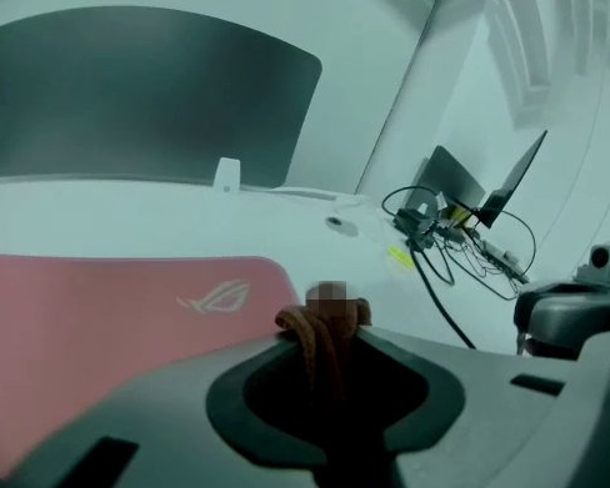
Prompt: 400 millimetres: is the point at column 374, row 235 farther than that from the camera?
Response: No

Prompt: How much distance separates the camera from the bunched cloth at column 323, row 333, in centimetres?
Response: 9 centimetres

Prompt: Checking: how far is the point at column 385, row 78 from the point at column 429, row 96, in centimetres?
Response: 17 centimetres

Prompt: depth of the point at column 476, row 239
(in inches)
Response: 26 inches

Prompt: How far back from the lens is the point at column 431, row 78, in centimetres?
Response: 43 centimetres

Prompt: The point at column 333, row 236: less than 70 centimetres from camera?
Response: Yes

